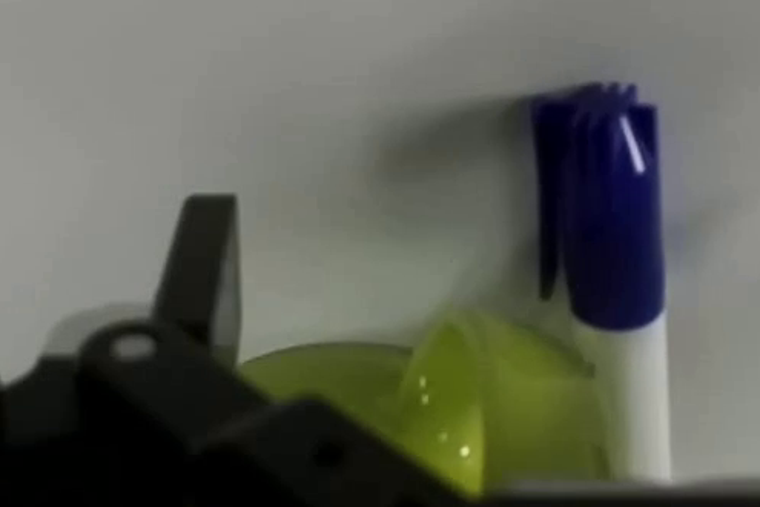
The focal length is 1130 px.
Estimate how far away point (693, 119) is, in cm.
18.4
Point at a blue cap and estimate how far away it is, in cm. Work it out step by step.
Pixel: (599, 200)
Edges: (592, 83), (604, 329)
Size in the image = √((604 − 592)² + (329 − 83)²) = 246 px
Actual size ≈ 4.1 cm
Depth = focal length × actual size ÷ size in the image = 1130 × 4.1 ÷ 246 = 18.8 cm
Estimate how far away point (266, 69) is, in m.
0.18
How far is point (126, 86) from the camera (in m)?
0.19
